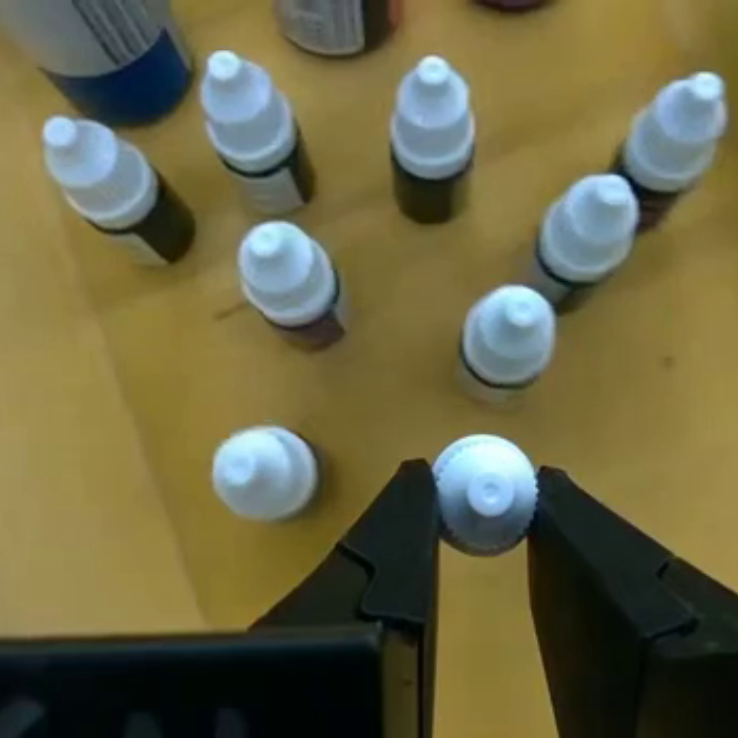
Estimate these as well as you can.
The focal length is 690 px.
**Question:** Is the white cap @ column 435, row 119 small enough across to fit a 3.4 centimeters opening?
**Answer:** yes

